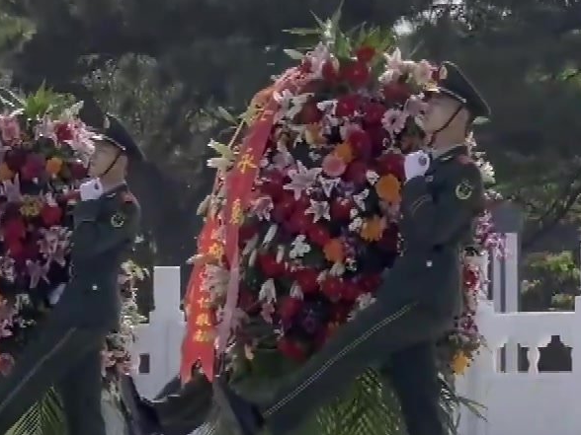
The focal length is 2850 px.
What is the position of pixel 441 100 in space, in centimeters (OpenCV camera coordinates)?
(64, -50, 1205)

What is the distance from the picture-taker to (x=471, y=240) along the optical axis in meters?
12.7

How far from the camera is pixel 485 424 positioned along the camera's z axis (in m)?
20.7

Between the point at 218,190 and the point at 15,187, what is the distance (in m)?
3.07

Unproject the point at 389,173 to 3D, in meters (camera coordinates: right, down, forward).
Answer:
(0.43, -0.19, 12.50)

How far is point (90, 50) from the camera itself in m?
32.7

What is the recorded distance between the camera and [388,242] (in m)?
12.5

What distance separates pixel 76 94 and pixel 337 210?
20.3m

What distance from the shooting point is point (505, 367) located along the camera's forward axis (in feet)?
71.0

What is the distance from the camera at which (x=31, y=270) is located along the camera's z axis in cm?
1596

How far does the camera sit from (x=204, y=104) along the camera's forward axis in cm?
3131

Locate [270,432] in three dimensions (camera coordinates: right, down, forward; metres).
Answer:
(-0.08, 0.91, 12.18)

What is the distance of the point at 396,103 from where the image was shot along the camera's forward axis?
12.7 m

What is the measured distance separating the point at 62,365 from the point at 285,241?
2396 mm

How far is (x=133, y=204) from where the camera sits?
14380 millimetres

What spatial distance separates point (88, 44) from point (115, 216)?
18554 millimetres
